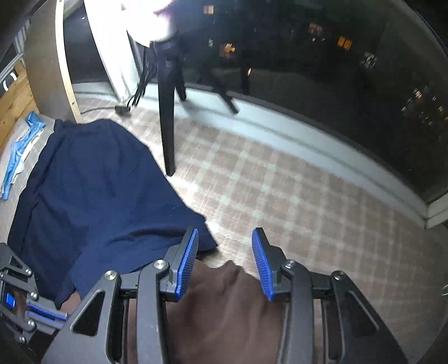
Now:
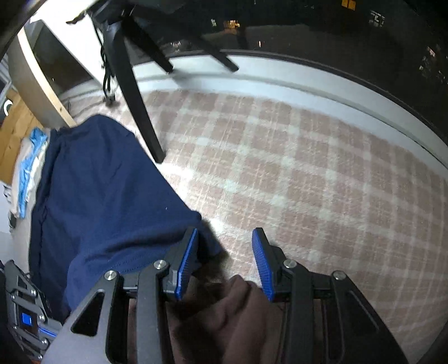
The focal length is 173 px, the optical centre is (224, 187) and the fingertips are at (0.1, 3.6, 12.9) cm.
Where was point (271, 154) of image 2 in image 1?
[254, 181]
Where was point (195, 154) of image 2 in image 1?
[199, 174]
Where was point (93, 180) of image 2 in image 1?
[99, 178]
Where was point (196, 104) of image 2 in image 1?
[202, 135]
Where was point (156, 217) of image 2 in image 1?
[160, 217]
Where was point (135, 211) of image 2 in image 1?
[140, 210]
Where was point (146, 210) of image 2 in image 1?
[151, 211]
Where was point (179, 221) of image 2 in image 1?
[181, 221]
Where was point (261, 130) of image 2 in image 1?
[248, 163]
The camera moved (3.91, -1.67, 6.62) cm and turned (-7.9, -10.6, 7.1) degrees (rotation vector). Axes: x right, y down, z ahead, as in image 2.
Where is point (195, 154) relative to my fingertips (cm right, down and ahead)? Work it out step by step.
In image 1: (199, 174)
Lens distortion: small
Without the rotation = (199, 174) rotated by (7.9, 10.6, -7.1) degrees = (228, 151)
Disparity in x = 228 - 195 = 33 px
Pixels from centre = 228 - 224 = 4 px
Depth = (focal length · move right - pixels from centre · move ahead) / disparity = (173 · 3.91 - 4 · 6.62) / 33 = (676.43 - 26.48) / 33 = 649.95 / 33 = 19.7 cm
Right of the camera = (x - centre x) · depth / focal length = (195 - 224) · 19.7 / 173 = -3.3 cm
Down from the camera = (y - centre y) · depth / focal length = (154 - 187) · 19.7 / 173 = -3.8 cm
Offset = (right, down, depth) - fingertips = (-3.3, -3.8, 19.7) - (0.1, 3.6, 12.9) = (-3.4, -7.4, 6.8) cm
Would closing now pinch that exact spot? no
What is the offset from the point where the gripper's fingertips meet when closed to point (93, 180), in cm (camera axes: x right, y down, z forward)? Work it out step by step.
In image 1: (99, 178)
Lens distortion: too large to triangulate
Estimated depth ≈ 20.5 cm
Right of the camera ≈ -19.6 cm
Down from the camera ≈ -1.0 cm
Offset = (right, down, depth) - fingertips = (-19.6, -1.0, 20.5) - (0.1, 3.6, 12.9) = (-19.7, -4.6, 7.6) cm
Would closing now pinch that exact spot? no
